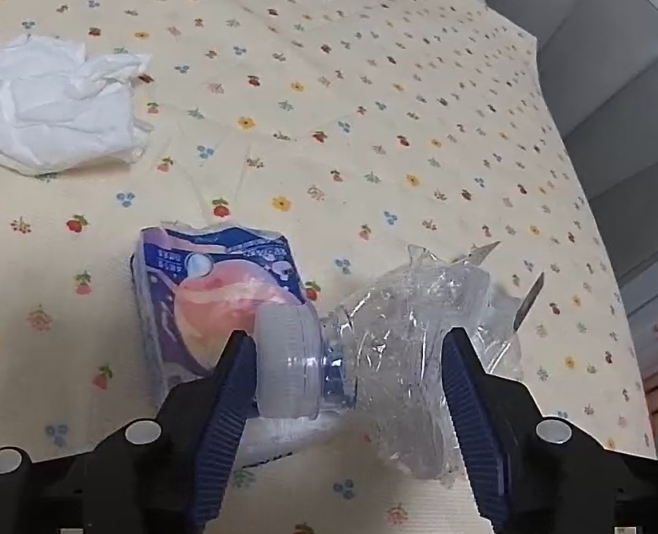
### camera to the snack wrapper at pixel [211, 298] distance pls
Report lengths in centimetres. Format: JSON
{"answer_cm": 14.5}

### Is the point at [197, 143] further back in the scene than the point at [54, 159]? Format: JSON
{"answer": true}

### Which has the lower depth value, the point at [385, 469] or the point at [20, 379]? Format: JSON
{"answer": "point at [20, 379]"}

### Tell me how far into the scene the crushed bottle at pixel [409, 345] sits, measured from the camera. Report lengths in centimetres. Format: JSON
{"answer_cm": 13.0}

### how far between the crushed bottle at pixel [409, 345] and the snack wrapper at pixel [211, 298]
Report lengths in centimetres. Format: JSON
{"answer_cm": 6.1}

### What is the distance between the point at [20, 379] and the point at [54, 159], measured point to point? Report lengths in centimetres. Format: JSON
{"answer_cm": 7.5}

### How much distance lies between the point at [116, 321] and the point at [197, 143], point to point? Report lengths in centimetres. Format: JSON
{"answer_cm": 8.8}

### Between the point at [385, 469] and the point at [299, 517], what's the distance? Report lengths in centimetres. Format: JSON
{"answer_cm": 3.6}

